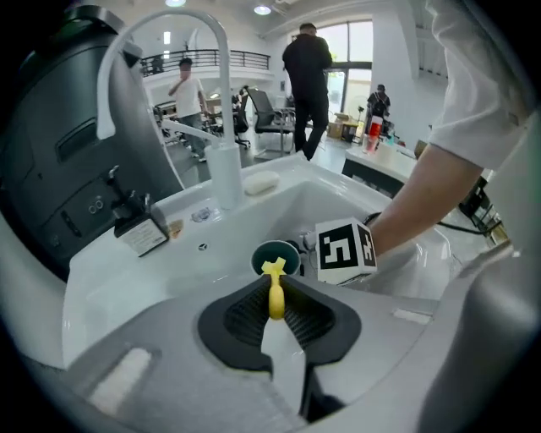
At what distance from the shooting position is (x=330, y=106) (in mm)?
3572

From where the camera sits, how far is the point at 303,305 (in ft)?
0.234

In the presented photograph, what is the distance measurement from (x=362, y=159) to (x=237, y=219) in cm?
63.1

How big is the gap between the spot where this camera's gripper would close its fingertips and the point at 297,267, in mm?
102

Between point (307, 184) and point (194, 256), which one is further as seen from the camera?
point (307, 184)

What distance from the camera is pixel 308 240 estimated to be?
0.603ft

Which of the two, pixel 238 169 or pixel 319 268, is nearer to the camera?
pixel 319 268

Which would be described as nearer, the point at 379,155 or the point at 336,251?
the point at 336,251

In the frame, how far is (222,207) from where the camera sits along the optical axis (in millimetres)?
236

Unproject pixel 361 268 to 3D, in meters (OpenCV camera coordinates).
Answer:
(0.093, 0.059, 0.112)

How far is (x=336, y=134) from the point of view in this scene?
331.3 cm

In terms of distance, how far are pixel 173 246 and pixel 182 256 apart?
0.024 m

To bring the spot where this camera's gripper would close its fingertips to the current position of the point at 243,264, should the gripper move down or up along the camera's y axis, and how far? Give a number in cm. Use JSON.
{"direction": "down", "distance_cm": 7.2}

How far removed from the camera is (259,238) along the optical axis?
29.9 cm

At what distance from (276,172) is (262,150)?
6.842ft

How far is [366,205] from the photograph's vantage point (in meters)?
0.236

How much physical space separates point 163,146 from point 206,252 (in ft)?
2.008

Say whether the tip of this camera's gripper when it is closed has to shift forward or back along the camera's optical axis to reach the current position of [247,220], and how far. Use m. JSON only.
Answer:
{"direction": "forward", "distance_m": 0.145}

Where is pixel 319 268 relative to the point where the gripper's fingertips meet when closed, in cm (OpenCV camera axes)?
(5.2, 1.9, 4.1)

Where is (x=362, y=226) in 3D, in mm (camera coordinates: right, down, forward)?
(118, 19, 148)

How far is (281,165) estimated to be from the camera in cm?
35.4

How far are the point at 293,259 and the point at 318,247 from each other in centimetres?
7.1

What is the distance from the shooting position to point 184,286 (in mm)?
204

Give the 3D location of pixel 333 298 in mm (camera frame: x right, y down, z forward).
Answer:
(35, 50, 61)

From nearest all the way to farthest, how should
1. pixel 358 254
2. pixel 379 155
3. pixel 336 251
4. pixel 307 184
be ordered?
1. pixel 358 254
2. pixel 336 251
3. pixel 307 184
4. pixel 379 155

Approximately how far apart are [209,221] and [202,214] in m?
0.025

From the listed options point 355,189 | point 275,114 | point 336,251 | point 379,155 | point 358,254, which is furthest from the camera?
point 275,114
